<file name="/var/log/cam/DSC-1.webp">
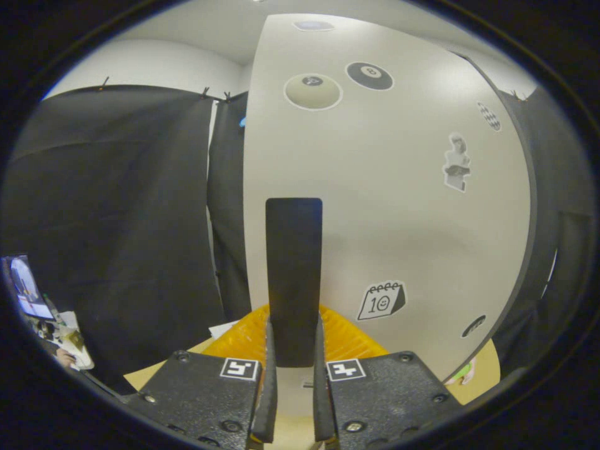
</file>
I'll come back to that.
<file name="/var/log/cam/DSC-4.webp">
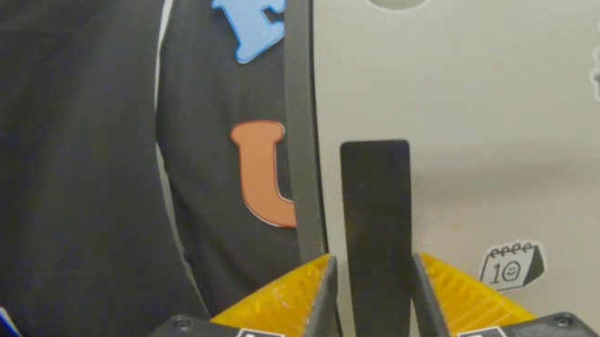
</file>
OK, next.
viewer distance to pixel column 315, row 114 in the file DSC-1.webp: 16.6 cm
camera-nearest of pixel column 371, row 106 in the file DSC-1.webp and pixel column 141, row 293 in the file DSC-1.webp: pixel column 371, row 106 in the file DSC-1.webp
